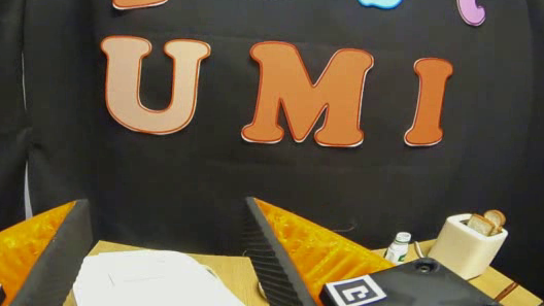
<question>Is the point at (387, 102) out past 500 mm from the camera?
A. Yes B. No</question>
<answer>A.</answer>
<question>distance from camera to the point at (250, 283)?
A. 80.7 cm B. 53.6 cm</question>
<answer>A.</answer>
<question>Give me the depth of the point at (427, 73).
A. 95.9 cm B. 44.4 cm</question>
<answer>A.</answer>
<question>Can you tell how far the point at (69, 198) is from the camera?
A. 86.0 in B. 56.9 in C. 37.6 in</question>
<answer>C.</answer>
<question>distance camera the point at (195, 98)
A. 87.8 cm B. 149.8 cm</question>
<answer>A.</answer>
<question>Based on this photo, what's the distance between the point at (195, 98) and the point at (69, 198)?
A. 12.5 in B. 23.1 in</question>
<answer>B.</answer>
